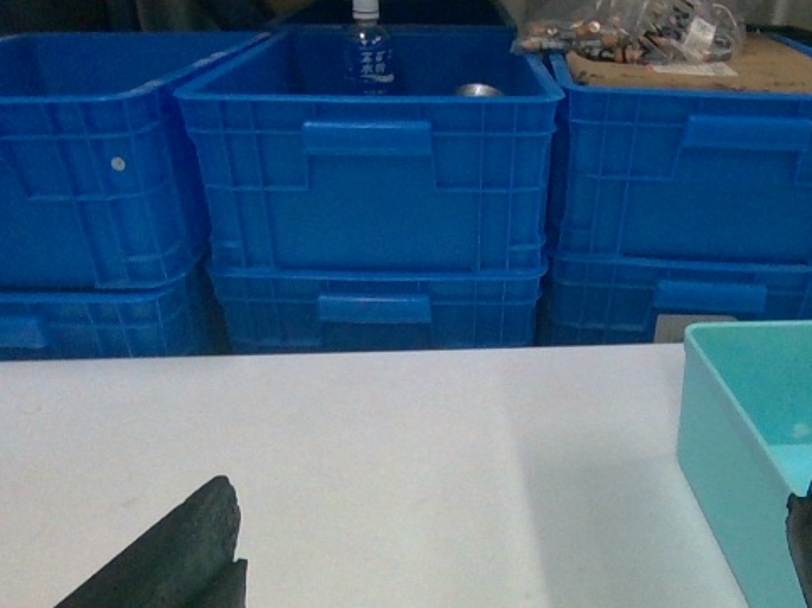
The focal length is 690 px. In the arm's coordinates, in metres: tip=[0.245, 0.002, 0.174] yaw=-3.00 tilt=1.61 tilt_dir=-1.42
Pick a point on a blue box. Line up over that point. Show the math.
Blue box: at (737, 416)
Spot straight below the gripper: below the picture
Gap right in the picture: about 0.135 m
Gap up in the picture: about 0.219 m
Picture right, in the arm's axes = (cos(yaw), sin(yaw)) = (cos(-3.00), sin(-3.00)) = (-0.990, -0.141)
Picture up, in the arm's axes = (-sin(yaw), cos(yaw)) = (0.141, -0.990)
Move = gap right * picture right + gap up * picture up = 0.135 * (-0.990, -0.141) + 0.219 * (0.141, -0.990) = (-0.103, -0.236) m
Goal = tip + move = (0.245, 0.002) + (-0.103, -0.236) = (0.142, -0.234) m
Distance to move = sqrt((-0.103)^2 + (-0.236)^2) = 0.257 m
Lined up already (within 0.02 m)? 0.257 >= 0.02, so no
